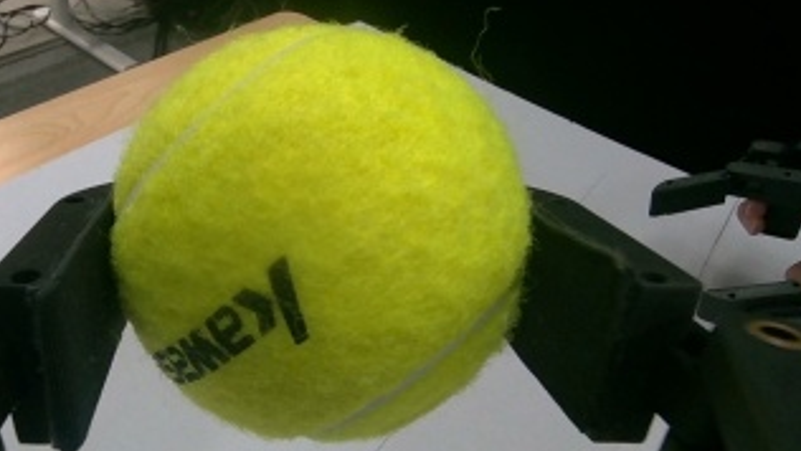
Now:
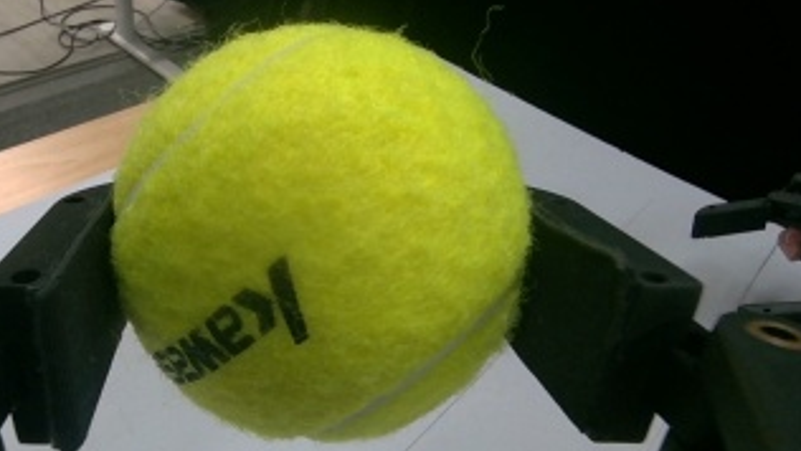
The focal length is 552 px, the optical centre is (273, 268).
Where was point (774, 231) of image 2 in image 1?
[732, 204]
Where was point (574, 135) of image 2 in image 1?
[522, 106]
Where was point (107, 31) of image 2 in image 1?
[42, 17]
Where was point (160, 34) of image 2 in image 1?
[100, 17]
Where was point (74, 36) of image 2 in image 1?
[7, 24]
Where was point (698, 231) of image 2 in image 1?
[656, 209]
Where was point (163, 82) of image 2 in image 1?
[106, 69]
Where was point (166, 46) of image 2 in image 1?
[106, 31]
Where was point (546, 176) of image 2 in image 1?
hidden
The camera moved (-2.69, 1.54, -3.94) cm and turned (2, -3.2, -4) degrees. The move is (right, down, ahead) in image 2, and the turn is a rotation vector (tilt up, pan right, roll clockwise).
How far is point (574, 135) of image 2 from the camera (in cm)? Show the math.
Same point in image 1: (522, 106)
Lens distortion: small
Without the rotation = (522, 106) rotated by (-2, 3.2, 4) degrees = (568, 142)
Parallax in y = 142 - 135 = 7 px, too small to triangulate
Depth by eye ≈ 55.2 cm
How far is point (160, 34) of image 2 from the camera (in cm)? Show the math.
Same point in image 1: (100, 17)
Lens distortion: small
Without the rotation = (100, 17) rotated by (-2, 3.2, 4) degrees = (152, 33)
Parallax in x = 152 - 160 = -8 px, too small to triangulate
Depth by eye ≈ 213.5 cm
